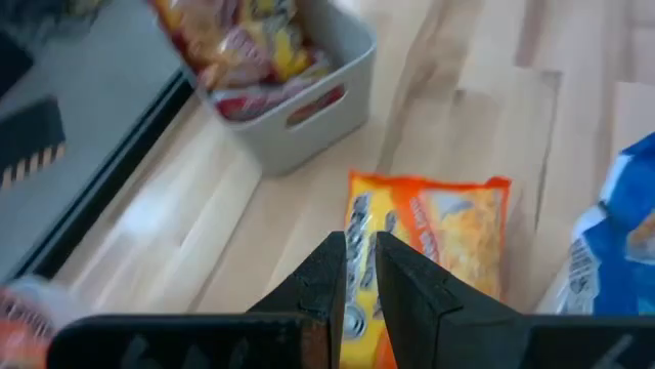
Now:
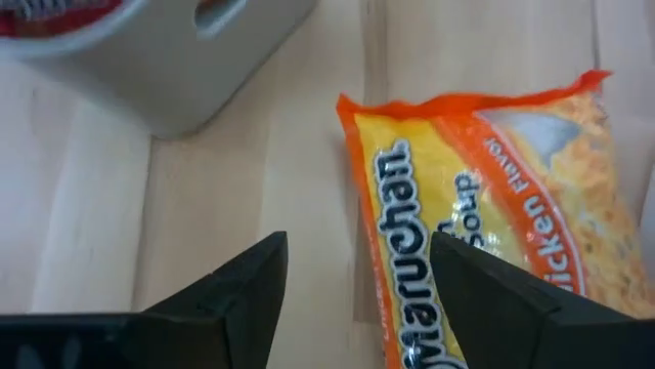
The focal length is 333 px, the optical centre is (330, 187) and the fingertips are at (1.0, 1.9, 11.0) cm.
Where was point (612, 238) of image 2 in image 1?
[469, 265]
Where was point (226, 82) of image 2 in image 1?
[300, 154]
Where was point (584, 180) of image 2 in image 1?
[462, 231]
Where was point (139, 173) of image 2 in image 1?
[249, 193]
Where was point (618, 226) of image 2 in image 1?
[476, 260]
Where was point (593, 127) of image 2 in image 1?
[482, 206]
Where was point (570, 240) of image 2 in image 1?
[441, 259]
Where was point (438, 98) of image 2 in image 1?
[399, 178]
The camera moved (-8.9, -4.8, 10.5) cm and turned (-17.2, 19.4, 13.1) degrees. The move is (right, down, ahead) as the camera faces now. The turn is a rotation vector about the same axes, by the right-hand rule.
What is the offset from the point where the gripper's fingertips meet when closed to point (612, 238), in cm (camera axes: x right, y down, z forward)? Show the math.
Same point in image 1: (469, 265)
Lens distortion: small
Corrected for the turn = (469, 265) rotated by (17.2, -19.4, -13.1) degrees = (350, 143)
Parallax in x = 350 - 612 = -262 px
Pixels from centre = 350 - 330 = 20 px
Depth = (focal length · move right - pixels from centre · move ahead) / parallax = (333 · (-8.9) - 20 · 10.5) / (-262) = (-2963.7 - 210) / (-262) = -3173.7 / (-262) = 12.1 cm
Right of the camera ≈ 10.4 cm
Down from the camera ≈ 1.9 cm
Offset = (right, down, depth) - fingertips = (10.4, 1.9, 12.1) - (1.0, 1.9, 11.0) = (9.4, 0.0, 1.1) cm
If I closed now, would that point be between the fingertips? no
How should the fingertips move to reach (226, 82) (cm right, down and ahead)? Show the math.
Same point in image 1: (300, 154)
Lens distortion: small
Corrected for the turn = (300, 154) rotated by (17.2, -19.4, -13.1) degrees = (149, 61)
Parallax in x = 149 - 226 = -77 px
Pixels from centre = 149 - 330 = -181 px
Depth = (focal length · move right - pixels from centre · move ahead) / parallax = (333 · (-8.9) - (-181) · 10.5) / (-77) = (-2963.7 - (-1900.5)) / (-77) = -1063.2 / (-77) = 13.8 cm
Right of the camera = (x - centre x) · depth / focal length = (226 - 330) · 13.8 / 333 = -4.3 cm
Down from the camera = (y - centre y) · depth / focal length = (82 - 187) · 13.8 / 333 = -4.4 cm
Offset = (right, down, depth) - fingertips = (-4.3, -4.4, 13.8) - (1.0, 1.9, 11.0) = (-5.3, -6.3, 2.8) cm
If I closed now, would that point be between the fingertips? no
